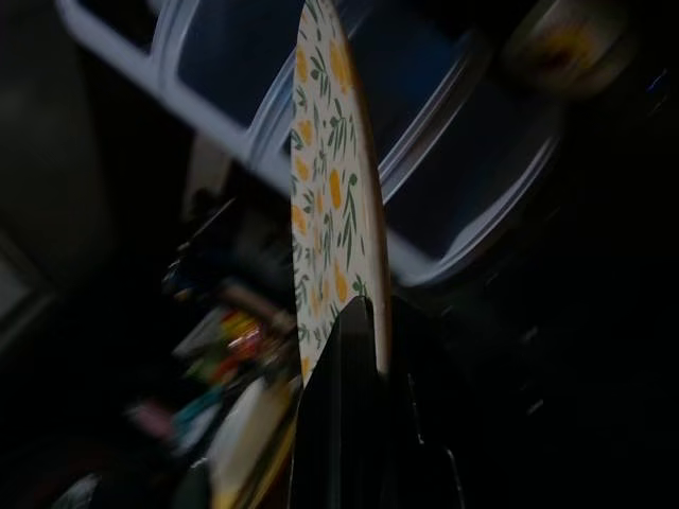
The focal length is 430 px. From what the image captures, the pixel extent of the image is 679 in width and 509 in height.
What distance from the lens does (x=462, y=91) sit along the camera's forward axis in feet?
1.117

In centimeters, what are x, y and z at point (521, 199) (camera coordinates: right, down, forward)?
(14.5, -3.5, 34.5)

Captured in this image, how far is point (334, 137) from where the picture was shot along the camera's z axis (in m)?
0.141

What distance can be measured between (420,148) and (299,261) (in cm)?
15.5

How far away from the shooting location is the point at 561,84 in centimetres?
36.8

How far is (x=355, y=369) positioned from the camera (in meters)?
0.075

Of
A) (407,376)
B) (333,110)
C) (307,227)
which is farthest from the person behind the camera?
(307,227)

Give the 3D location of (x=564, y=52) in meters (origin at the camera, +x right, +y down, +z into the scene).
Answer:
(0.182, -0.155, 0.350)

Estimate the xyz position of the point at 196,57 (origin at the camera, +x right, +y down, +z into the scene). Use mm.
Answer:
(-120, -157, 363)

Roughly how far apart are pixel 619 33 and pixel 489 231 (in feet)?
0.597

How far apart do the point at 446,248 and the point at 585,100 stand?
0.559 feet

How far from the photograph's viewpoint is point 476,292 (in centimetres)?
34.0

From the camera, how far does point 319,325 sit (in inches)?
7.74

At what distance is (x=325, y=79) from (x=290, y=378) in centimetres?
54.8

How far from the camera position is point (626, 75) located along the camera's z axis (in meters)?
0.333

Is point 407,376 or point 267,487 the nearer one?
point 407,376

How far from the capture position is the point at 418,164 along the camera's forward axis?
37.7 cm

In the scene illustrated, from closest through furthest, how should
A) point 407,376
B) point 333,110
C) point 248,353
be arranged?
point 407,376, point 333,110, point 248,353

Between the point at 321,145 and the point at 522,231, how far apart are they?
8.96 inches

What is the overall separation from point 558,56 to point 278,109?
0.234 m

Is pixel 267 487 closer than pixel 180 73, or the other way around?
pixel 180 73

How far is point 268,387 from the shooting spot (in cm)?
57.7

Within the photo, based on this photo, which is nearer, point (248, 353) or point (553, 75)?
point (553, 75)
